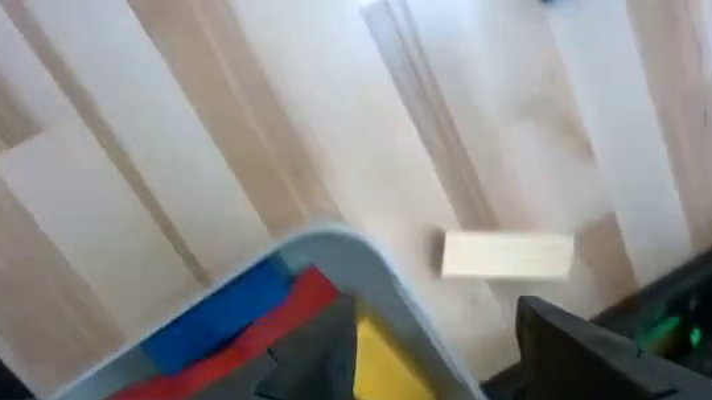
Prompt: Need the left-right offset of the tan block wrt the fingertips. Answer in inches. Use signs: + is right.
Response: 1.9

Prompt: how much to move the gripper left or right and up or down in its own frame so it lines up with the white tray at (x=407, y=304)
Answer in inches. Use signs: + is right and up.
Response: -0.3, -2.5

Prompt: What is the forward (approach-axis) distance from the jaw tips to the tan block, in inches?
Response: 4.8

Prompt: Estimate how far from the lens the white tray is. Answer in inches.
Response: 9.5

